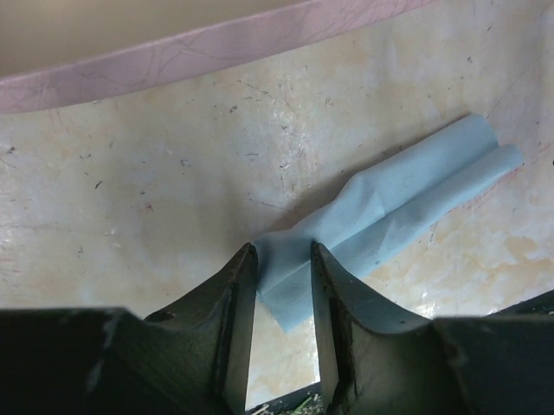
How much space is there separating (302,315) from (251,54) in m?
0.121

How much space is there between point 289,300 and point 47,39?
13.7 centimetres

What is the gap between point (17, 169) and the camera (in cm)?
11.7

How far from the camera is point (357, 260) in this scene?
15.9cm

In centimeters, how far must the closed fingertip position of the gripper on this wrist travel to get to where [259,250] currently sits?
1.1

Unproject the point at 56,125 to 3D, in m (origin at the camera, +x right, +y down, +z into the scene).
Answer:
(-0.079, -0.029, 0.117)

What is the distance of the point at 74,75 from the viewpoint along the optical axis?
7.2 centimetres

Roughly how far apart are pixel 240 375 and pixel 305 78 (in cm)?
11.2

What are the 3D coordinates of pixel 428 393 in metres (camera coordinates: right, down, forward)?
(0.015, 0.019, 0.034)

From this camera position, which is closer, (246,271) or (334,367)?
(334,367)

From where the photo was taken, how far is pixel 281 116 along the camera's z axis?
0.462ft

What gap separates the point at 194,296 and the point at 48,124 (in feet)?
0.272

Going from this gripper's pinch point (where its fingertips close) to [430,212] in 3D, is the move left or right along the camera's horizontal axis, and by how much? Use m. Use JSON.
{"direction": "right", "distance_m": 0.071}

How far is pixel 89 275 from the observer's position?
0.134 metres

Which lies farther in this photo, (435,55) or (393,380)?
(435,55)

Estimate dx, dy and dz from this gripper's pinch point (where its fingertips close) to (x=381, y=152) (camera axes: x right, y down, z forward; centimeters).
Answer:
(4.6, -4.5, 1.1)

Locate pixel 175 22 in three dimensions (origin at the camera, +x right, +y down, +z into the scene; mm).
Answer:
(-38, -67, 120)

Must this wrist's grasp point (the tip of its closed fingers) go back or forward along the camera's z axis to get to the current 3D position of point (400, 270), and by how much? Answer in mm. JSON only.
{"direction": "forward", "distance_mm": 34}

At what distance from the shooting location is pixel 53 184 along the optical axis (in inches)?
4.77

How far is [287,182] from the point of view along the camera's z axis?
0.149 m

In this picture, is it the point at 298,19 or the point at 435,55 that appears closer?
the point at 298,19

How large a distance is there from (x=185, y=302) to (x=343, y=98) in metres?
0.108

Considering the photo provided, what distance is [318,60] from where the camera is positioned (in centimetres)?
13.9

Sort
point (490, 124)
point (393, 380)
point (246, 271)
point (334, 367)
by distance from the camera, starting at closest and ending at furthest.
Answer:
point (393, 380)
point (334, 367)
point (246, 271)
point (490, 124)

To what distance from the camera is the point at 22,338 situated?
0.033m

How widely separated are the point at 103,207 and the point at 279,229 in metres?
0.072

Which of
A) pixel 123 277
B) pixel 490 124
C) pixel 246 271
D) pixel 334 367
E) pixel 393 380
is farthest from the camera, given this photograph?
pixel 490 124
